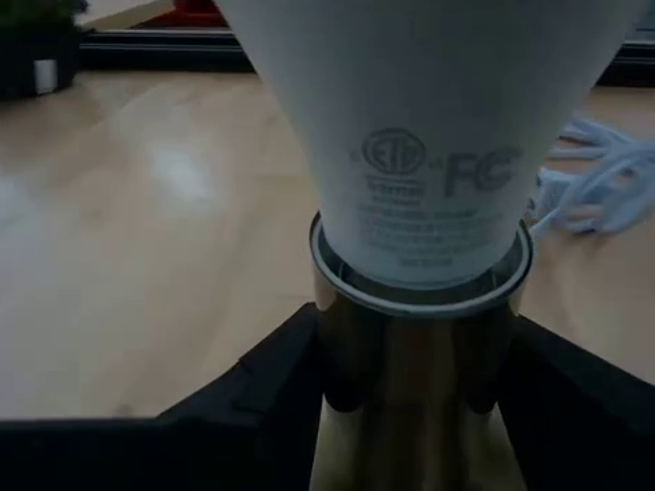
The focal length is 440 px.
(1) Could you check if the brassy socket stem at 419,368 is closer to the camera than 200 millimetres? Yes or no?
Solution: yes
(2) Which sits closer to the camera, the spot at pixel 47,371 or the spot at pixel 112,126, in this frame?
Solution: the spot at pixel 47,371
(3) how far apart the brassy socket stem at 419,368 and the spot at pixel 229,123
Answer in mm. Roughly is fine.
Solution: 273 millimetres
(4) How far does the spot at pixel 276,212 lie from the point of view of this shot, in mm? Roughly is fine.
Solution: 220 millimetres
(5) I want to know how far the spot at pixel 302,97 is from the camera. Answer in mm. Roughly is fine.
Solution: 53 millimetres
(6) What depth does the camera see the spot at pixel 362,289 at, in mm? Roughly is fine.
Solution: 70 millimetres
